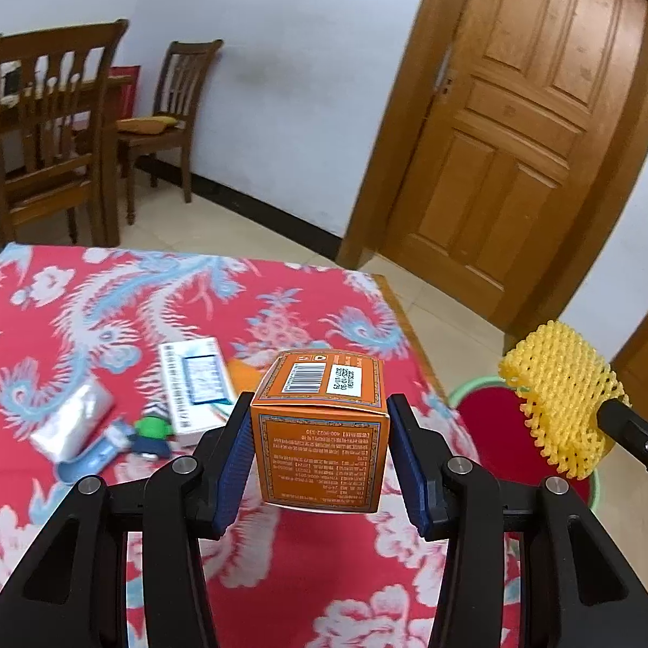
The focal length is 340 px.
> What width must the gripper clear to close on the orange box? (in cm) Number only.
4.3
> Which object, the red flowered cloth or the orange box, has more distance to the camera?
red flowered cloth
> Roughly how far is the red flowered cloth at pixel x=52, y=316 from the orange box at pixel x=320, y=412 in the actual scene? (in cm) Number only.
32.5
